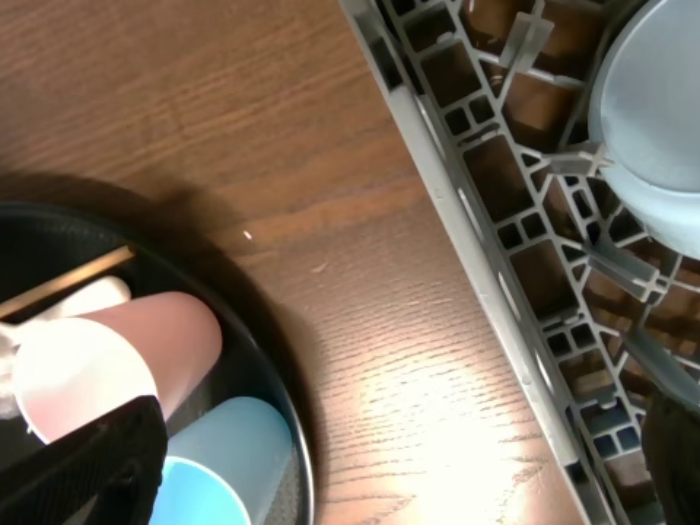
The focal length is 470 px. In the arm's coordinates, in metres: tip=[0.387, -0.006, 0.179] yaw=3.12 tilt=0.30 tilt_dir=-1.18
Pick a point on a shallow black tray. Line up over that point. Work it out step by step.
Shallow black tray: at (13, 245)
Going straight down, the gripper lands at: (443, 269)
Error right in the image ≈ -0.283 m
Error up in the image ≈ 0.008 m
Image right, in the arm's axes = (cos(yaw), sin(yaw)) = (cos(3.12), sin(3.12)) = (-1.000, 0.022)
Image up, in the arm's axes = (-sin(yaw), cos(yaw)) = (-0.022, -1.000)
Move = error right × image right + error up × image up = -0.283 × (-1.000, 0.022) + 0.008 × (-0.022, -1.000) = (0.283, -0.014) m
New position = tip + move = (0.387, -0.006) + (0.283, -0.014) = (0.670, -0.020) m
Distance to move = √(0.283² + (-0.014)²) = 0.283 m
Lined up before the move (within 0.02 m)? 0.283 ≥ 0.02, so no
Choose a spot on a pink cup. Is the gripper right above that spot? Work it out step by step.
Pink cup: at (123, 352)
Going straight down, the gripper lands at: (443, 269)
Error right in the image ≈ -0.149 m
Error up in the image ≈ -0.031 m
Image right, in the arm's axes = (cos(yaw), sin(yaw)) = (cos(3.12), sin(3.12)) = (-1.000, 0.022)
Image up, in the arm's axes = (-sin(yaw), cos(yaw)) = (-0.022, -1.000)
Move = error right × image right + error up × image up = -0.149 × (-1.000, 0.022) + (-0.031) × (-0.022, -1.000) = (0.150, 0.028) m
New position = tip + move = (0.387, -0.006) + (0.150, 0.028) = (0.537, 0.022) m
Distance to move = √(0.150² + 0.028²) = 0.153 m
Lined up (within 0.02 m)? 0.153 ≥ 0.02, so no
